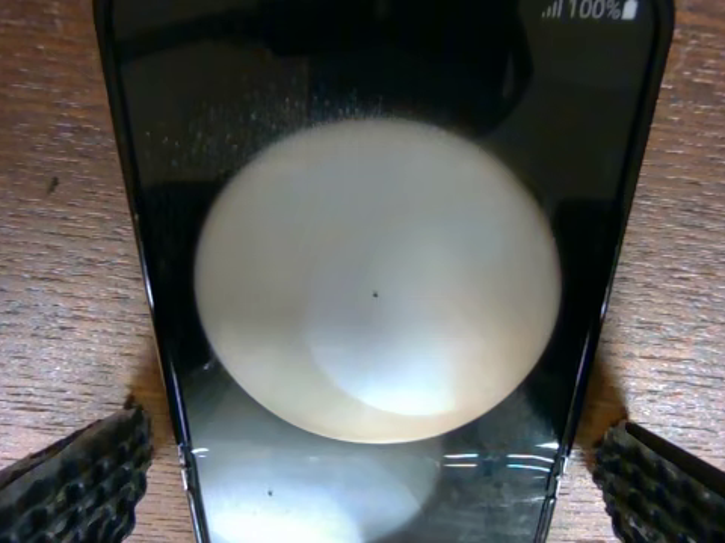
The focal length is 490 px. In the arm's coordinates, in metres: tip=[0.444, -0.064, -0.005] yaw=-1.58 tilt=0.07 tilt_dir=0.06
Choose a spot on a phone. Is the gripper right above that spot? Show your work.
Phone: pixel (529, 74)
Where the gripper would land: (380, 445)
Error right in the image ≈ 0.019 m
Error up in the image ≈ 0.067 m
Image right, in the arm's axes = (cos(yaw), sin(yaw)) = (cos(-1.58), sin(-1.58)) = (-0.009, -1.000)
Image up, in the arm's axes = (-sin(yaw), cos(yaw)) = (1.000, -0.009)
Move = error right × image right + error up × image up = 0.019 × (-0.009, -1.000) + 0.067 × (1.000, -0.009) = (0.067, -0.020) m
New position = tip + move = (0.444, -0.064) + (0.067, -0.020) = (0.511, -0.084) m
Distance to move = √(0.067² + (-0.020)²) = 0.070 m
Lined up (within 0.02 m)? 0.070 ≥ 0.02, so no
